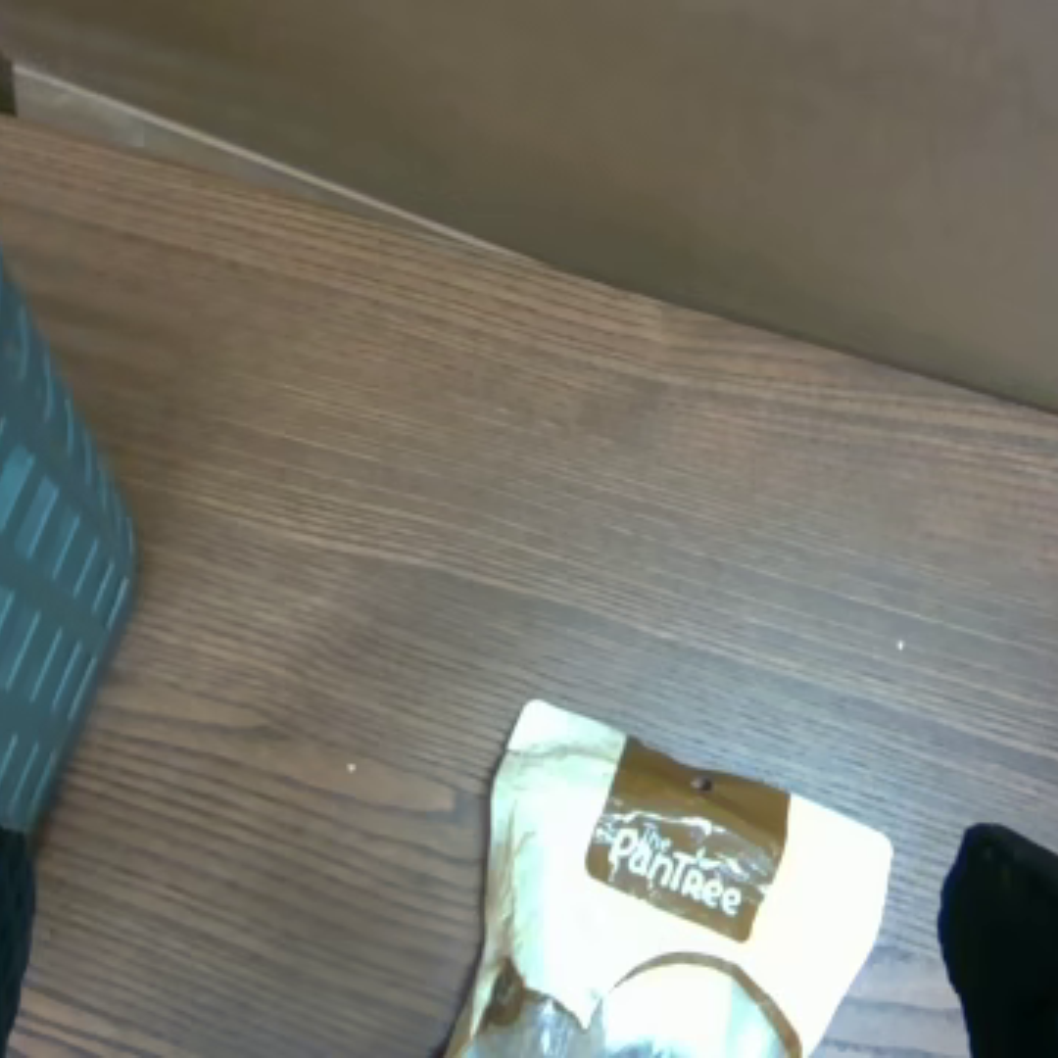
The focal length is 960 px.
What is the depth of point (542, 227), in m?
0.481
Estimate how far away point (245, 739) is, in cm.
39.6
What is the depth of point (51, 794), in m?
0.386
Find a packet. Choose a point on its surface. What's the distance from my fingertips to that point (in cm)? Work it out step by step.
Where the fingertips would meet: pixel (466, 870), depth ≈ 9.5 cm
Packet: pixel (686, 886), depth ≈ 36.0 cm
Ahead = object depth - fingertip depth = 36.0 - 9.5 = 26.5 cm
Right of the fingertips ≈ 8.0 cm
Down from the fingertips ≈ 10.0 cm
Distance = √(ahead² + right² + down²) = √(26.5² + 8.0² + 10.0²) = 29.4 cm
